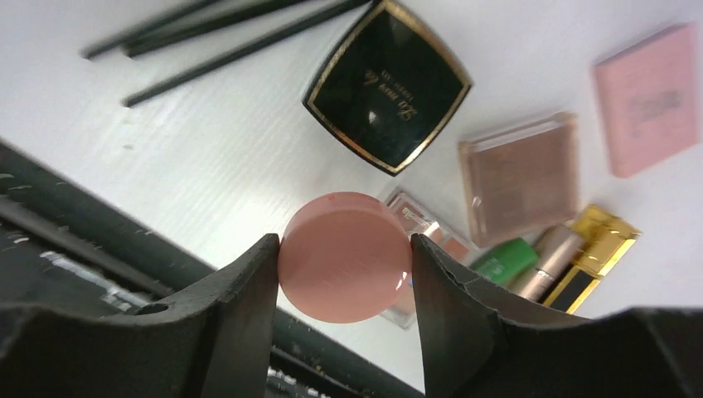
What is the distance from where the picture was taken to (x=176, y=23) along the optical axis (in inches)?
6.36

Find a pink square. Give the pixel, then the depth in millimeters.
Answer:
[649,99], 204 millimeters

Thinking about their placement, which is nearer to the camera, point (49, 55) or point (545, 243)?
point (49, 55)

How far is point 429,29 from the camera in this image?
167 millimetres

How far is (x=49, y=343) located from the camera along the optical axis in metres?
0.037

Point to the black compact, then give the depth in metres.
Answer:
(386, 83), 0.169 metres

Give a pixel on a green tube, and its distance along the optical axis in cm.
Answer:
(506,259), 22.2 cm

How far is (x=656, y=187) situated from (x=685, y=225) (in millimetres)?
45

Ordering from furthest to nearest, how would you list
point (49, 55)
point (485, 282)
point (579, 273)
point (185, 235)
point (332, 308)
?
point (579, 273) > point (185, 235) > point (49, 55) > point (332, 308) > point (485, 282)

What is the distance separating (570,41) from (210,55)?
188 millimetres

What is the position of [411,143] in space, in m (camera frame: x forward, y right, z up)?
(0.182, 0.031, 0.029)

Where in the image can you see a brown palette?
(517, 176)

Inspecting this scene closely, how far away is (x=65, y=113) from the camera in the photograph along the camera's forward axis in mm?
169

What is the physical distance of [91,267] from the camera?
0.198 m

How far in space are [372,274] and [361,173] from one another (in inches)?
3.09

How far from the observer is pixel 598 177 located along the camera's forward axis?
226 millimetres

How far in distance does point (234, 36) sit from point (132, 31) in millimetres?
45

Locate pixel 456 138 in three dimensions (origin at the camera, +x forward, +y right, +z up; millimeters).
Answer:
(202, 60, 35)

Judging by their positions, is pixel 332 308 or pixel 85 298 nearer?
pixel 332 308

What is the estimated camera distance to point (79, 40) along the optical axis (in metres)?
0.159

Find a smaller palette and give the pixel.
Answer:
(435, 231)

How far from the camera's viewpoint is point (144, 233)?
0.654ft
